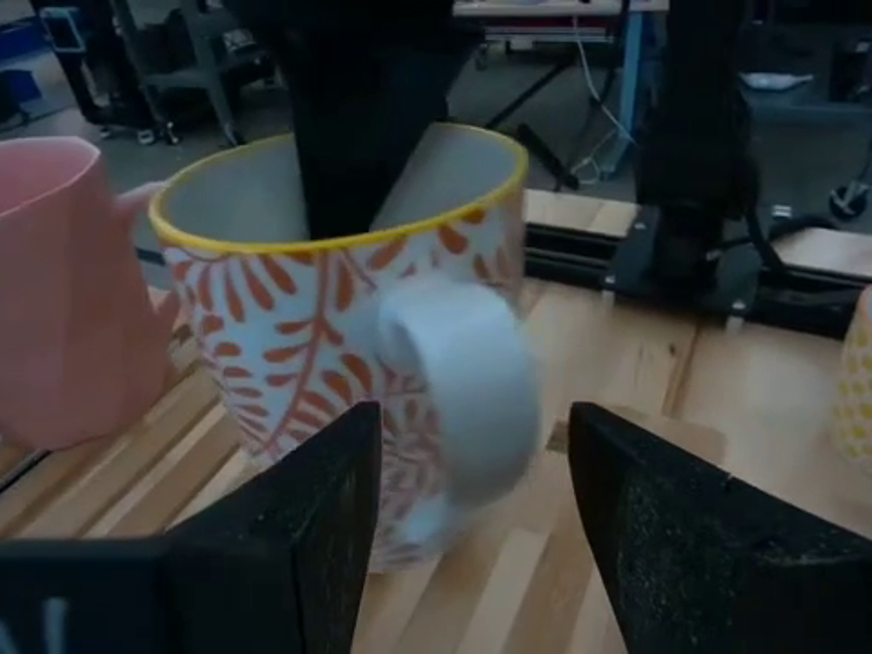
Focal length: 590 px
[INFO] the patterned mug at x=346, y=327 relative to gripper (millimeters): left by 26; up by 19; forward by 5
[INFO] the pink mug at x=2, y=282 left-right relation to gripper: left
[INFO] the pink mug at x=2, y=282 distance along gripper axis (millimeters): 78
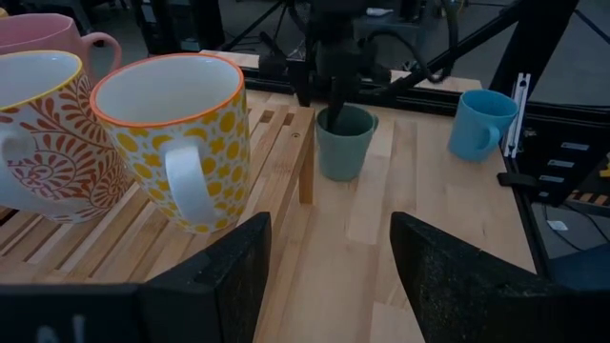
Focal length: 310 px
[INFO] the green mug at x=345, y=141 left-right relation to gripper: right
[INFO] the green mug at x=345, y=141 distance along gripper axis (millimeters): 331
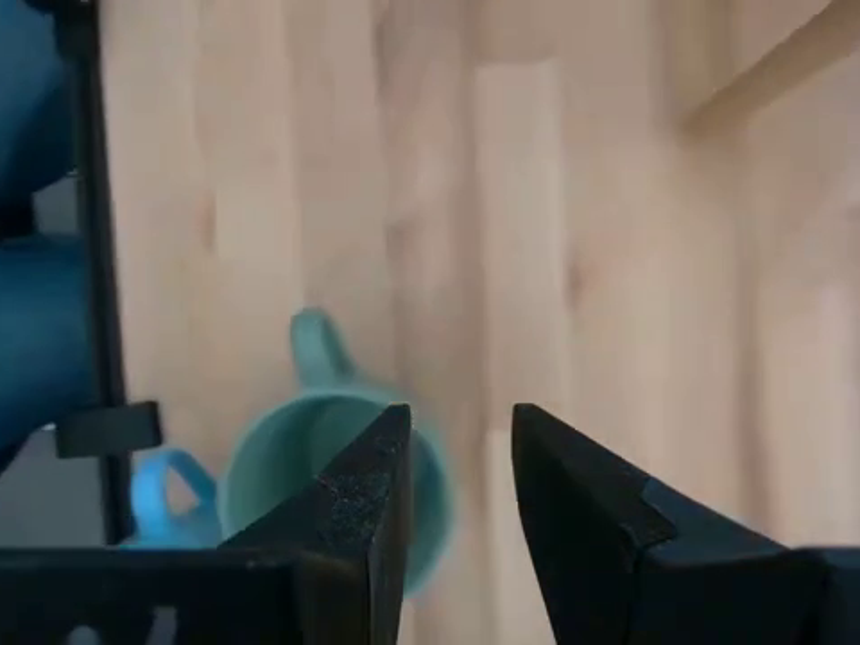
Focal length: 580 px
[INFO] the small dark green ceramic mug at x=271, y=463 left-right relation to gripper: left
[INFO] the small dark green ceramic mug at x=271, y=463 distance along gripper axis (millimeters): 117
